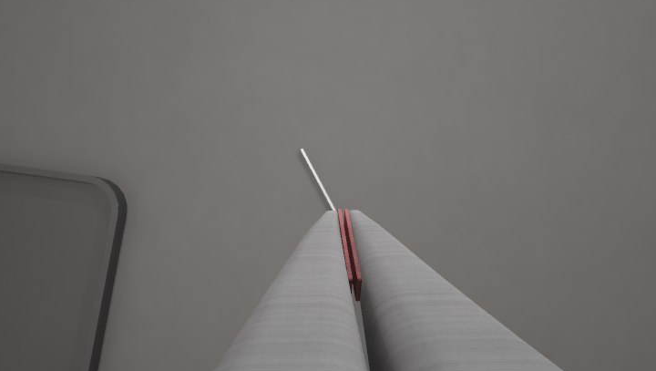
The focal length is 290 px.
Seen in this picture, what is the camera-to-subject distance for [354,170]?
22.1 cm

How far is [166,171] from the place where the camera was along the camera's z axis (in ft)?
0.678

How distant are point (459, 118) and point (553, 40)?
0.101 metres

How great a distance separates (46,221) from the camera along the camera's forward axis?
193 mm

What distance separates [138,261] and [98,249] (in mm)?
28

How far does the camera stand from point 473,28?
0.239m

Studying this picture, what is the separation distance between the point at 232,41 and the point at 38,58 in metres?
0.143

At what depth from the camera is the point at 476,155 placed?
232mm

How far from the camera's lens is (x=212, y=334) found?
0.663 ft

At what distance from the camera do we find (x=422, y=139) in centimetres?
22.8

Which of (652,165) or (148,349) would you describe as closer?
(148,349)

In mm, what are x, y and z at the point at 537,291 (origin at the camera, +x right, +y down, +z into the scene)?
(153, 78, 228)

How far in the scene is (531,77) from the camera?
241 millimetres

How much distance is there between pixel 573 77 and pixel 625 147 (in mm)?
67

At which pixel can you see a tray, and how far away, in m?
[15, 281], 0.188 m

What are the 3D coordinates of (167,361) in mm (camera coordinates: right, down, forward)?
(-112, 122, 198)
